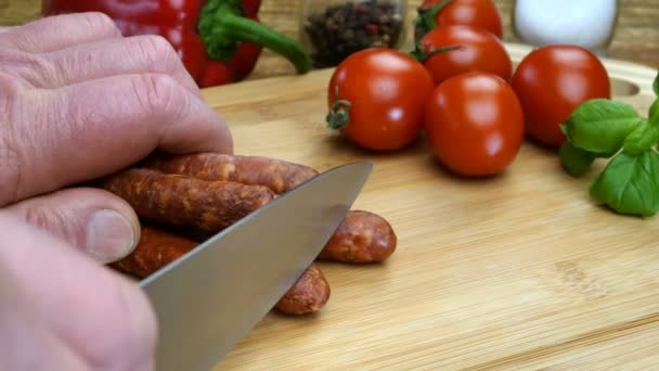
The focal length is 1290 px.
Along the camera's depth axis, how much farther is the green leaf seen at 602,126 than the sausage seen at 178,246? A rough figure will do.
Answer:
approx. 8 centimeters
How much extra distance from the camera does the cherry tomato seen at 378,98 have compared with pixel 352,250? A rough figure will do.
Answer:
approx. 9 centimeters
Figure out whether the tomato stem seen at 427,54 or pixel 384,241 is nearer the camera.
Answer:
pixel 384,241
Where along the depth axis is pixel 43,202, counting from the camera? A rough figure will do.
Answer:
approx. 45 centimeters
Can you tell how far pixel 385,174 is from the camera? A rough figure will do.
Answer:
approx. 54 centimeters
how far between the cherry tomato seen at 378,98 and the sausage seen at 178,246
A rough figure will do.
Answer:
approx. 14 centimeters
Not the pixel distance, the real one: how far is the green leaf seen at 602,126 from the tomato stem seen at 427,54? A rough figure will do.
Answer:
approx. 10 centimeters
